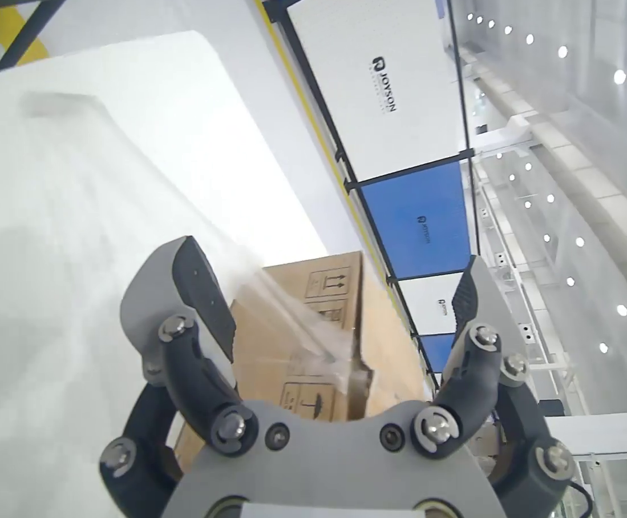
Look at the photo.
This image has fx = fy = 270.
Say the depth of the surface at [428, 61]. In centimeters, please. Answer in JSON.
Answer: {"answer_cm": 178.1}
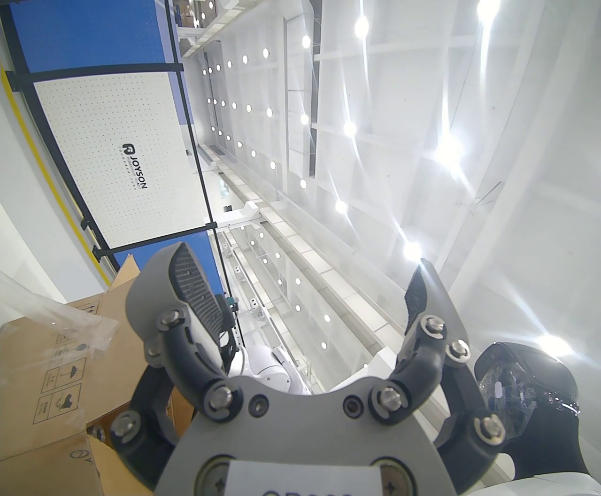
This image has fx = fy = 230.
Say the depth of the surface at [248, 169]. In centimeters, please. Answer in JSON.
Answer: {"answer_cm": 1224.7}
